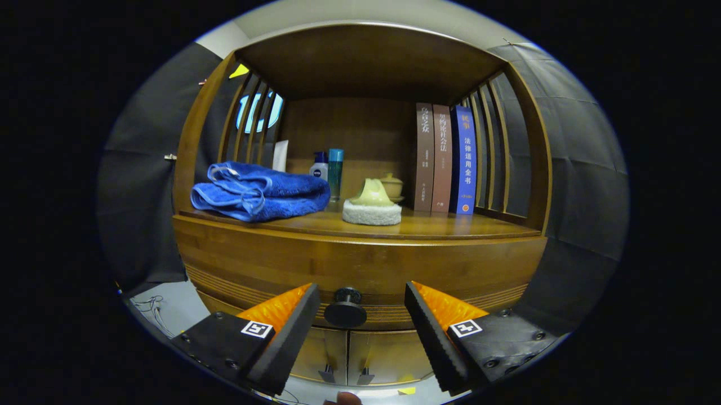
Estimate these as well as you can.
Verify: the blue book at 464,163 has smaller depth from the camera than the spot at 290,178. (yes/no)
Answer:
No
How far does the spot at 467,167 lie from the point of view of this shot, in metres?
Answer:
0.318 m
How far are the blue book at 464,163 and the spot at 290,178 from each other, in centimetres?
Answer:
31.5 cm
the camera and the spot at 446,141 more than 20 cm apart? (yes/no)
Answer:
Yes
